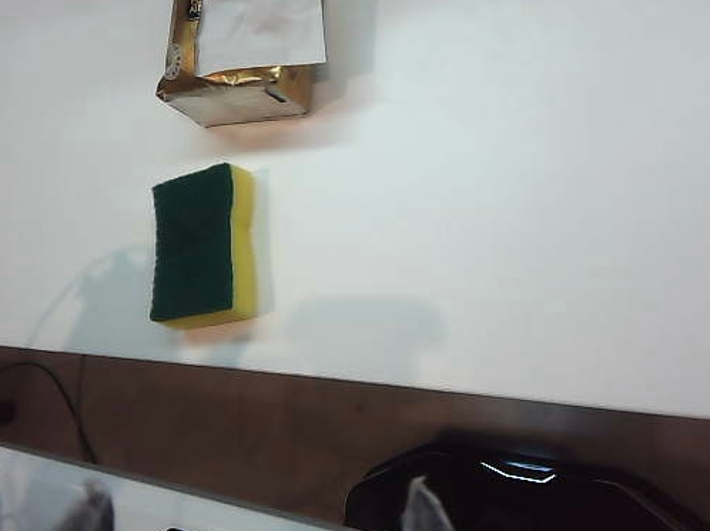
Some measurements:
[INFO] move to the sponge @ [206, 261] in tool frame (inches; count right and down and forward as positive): [-3, 6, 12]
